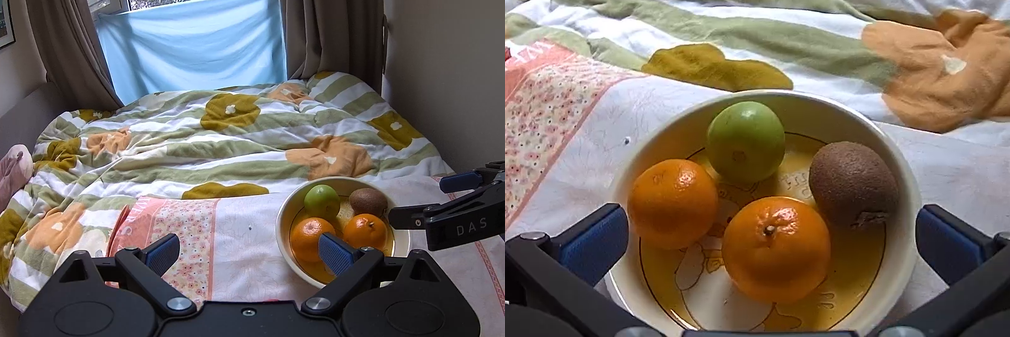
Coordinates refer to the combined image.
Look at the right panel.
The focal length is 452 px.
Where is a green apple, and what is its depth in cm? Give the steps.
Pixel: (745, 141)
Edge pixels: (725, 108), (767, 179)
Apparent span = √((767 - 725)² + (179 - 108)²) = 82 px
Physical span ≈ 5.5 cm
Depth = focal length · physical span / apparent span = 452 · 5.5 / 82 = 30.3 cm
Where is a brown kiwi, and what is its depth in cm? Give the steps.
Pixel: (853, 184)
Edge pixels: (811, 192), (893, 175)
Apparent span = √((893 - 811)² + (192 - 175)²) = 84 px
Physical span ≈ 5.1 cm
Depth = focal length · physical span / apparent span = 452 · 5.1 / 84 = 27.4 cm
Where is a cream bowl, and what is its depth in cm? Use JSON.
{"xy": [907, 177], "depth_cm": 26.8}
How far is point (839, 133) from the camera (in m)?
0.318
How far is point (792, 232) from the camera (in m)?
0.231
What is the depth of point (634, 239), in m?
0.286
